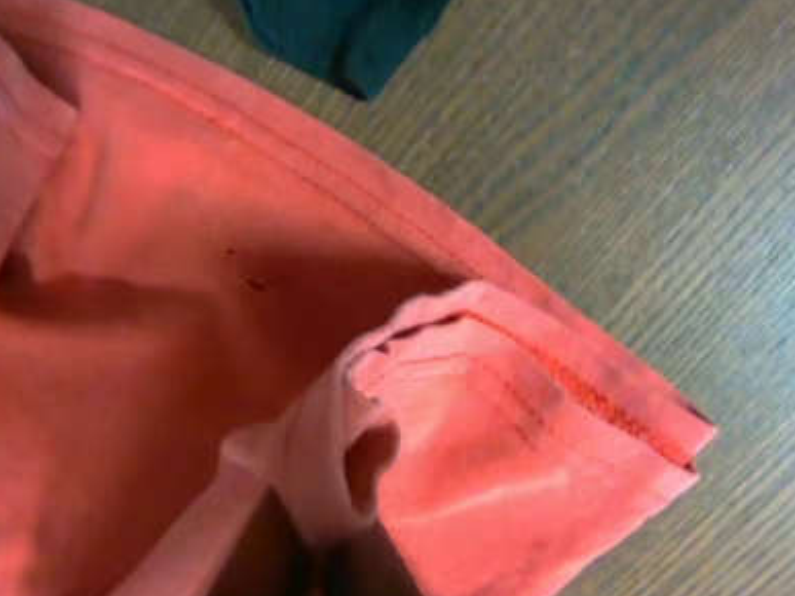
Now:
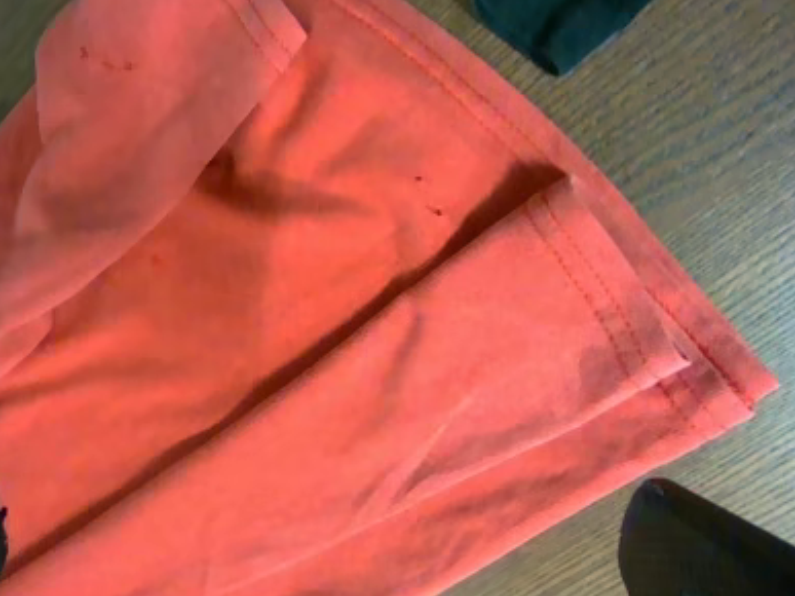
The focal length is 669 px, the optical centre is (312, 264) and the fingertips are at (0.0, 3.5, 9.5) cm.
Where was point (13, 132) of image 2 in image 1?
out of view
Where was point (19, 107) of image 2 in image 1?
out of view
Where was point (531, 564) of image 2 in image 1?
out of view
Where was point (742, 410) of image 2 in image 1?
[681, 474]
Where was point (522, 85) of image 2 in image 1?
[334, 119]
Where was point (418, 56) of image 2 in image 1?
[206, 108]
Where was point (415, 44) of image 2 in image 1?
[201, 95]
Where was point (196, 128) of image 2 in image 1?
out of view
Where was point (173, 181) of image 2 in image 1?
out of view
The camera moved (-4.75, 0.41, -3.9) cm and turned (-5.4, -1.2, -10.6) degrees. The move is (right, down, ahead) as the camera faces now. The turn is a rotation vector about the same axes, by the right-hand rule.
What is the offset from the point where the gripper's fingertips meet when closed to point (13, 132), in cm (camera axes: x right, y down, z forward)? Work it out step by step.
Same point in image 1: out of view, so can't triangulate
Depth by eye ≈ 23.7 cm
Right of the camera = (x - centre x) * depth / focal length = (13 - 312) * 23.7 / 669 = -10.6 cm
Down from the camera = (y - centre y) * depth / focal length = (132 - 264) * 23.7 / 669 = -4.7 cm
Offset = (right, down, depth) - fingertips = (-10.6, -4.7, 23.7) - (0.0, 3.5, 9.5) = (-10.6, -8.2, 14.2) cm
Between the fingers? no
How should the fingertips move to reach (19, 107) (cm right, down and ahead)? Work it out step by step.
Same point in image 1: out of view, so can't triangulate
Depth by eye ≈ 23.7 cm
Right of the camera = (x - centre x) * depth / focal length = (19 - 312) * 23.7 / 669 = -10.4 cm
Down from the camera = (y - centre y) * depth / focal length = (107 - 264) * 23.7 / 669 = -5.6 cm
Offset = (right, down, depth) - fingertips = (-10.4, -5.6, 23.7) - (0.0, 3.5, 9.5) = (-10.4, -9.1, 14.2) cm
Between the fingers? no
